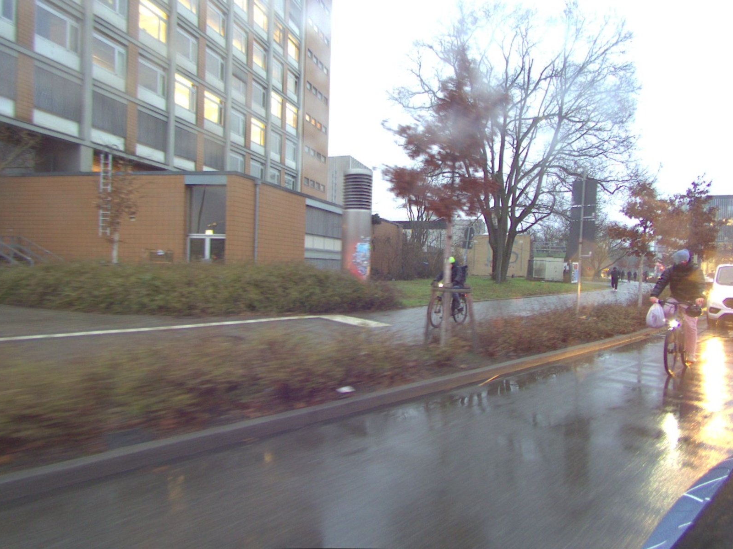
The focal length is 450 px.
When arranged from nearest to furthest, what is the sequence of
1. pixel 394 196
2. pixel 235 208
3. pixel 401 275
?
pixel 394 196 → pixel 235 208 → pixel 401 275

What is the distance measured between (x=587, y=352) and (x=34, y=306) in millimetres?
13418

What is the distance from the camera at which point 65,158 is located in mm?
24843

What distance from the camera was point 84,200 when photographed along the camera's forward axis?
67.8 ft

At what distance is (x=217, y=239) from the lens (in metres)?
22.2

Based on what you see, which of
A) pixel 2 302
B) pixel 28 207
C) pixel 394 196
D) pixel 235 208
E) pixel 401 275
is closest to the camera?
pixel 394 196

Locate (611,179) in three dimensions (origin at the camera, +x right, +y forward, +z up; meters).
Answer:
(15.03, 29.14, 5.65)

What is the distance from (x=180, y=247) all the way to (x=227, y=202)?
296 centimetres

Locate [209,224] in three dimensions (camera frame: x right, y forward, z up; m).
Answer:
(-7.62, 21.49, 2.33)

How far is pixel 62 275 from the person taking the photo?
1188 centimetres

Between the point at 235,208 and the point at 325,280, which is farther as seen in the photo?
the point at 235,208

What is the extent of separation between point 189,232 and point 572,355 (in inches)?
651

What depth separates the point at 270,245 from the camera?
21.7 m

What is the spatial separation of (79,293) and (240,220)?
345 inches

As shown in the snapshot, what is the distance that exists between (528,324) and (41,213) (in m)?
22.8

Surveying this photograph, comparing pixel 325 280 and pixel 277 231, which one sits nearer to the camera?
pixel 325 280

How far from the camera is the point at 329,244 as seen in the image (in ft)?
93.4

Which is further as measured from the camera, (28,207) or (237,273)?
(28,207)

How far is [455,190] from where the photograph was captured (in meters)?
7.72

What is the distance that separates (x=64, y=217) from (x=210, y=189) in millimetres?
7246

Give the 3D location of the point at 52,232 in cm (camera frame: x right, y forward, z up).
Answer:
(-1527, 2107, 197)

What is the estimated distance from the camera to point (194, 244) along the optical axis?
2046cm

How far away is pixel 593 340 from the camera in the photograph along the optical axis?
1015cm
